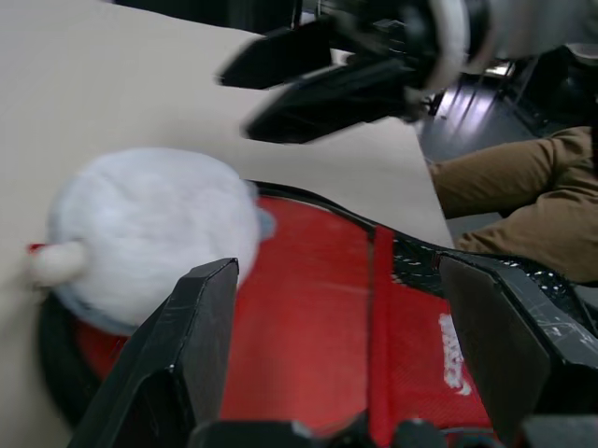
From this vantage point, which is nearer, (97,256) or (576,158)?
(97,256)

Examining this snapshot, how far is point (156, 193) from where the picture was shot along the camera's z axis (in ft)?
0.471

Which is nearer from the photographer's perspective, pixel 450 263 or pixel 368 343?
pixel 450 263

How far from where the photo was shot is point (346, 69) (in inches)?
5.93

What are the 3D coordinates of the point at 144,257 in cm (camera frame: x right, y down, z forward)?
(-5.6, 1.1, 13.1)

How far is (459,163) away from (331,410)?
2.858 ft

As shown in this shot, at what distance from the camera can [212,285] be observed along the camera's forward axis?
0.081 meters

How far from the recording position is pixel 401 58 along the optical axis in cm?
15.1

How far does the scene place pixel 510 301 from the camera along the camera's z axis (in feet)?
0.233

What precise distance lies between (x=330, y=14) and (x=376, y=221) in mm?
144

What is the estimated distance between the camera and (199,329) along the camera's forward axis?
0.226ft

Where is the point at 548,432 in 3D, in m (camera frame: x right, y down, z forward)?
(0.033, 0.028, 0.048)

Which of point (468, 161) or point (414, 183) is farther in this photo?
point (468, 161)

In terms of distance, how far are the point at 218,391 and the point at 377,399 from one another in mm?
112

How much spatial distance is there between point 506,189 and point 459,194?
0.107 meters

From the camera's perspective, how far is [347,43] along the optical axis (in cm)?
18.8

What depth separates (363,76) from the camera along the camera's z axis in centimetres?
14.6
